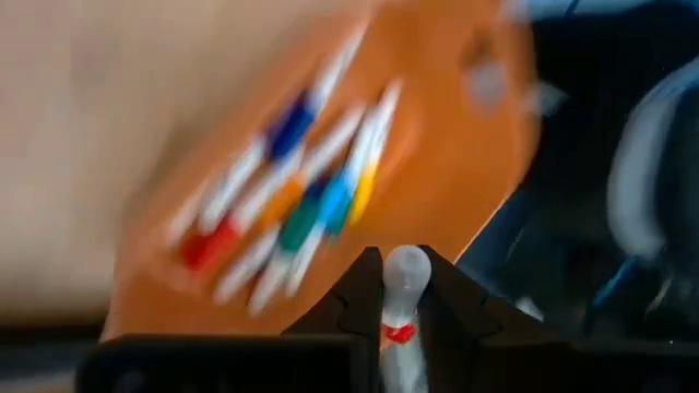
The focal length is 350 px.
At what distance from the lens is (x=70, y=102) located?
0.133 metres

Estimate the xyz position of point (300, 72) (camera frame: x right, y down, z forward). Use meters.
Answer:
(-0.027, -0.066, 0.182)

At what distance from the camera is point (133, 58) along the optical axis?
139 millimetres

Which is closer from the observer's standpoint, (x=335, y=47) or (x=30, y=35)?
(x=30, y=35)

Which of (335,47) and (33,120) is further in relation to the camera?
(335,47)

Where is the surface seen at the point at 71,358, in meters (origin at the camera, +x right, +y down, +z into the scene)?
(-0.134, 0.075, 0.167)

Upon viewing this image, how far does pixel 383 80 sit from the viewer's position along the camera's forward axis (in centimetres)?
21.2

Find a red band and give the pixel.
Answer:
(400, 333)

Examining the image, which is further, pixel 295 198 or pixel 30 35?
pixel 295 198

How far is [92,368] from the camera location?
36 mm

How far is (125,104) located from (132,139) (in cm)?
1.5

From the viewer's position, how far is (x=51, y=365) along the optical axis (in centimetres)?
16.2

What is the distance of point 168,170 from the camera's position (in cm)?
16.6

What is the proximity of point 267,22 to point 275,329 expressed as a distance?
0.173 meters

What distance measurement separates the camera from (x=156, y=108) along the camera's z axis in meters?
0.152

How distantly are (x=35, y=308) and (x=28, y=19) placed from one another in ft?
0.400

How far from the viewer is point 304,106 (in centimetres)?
18.3

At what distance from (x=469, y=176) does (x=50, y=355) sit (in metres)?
0.241
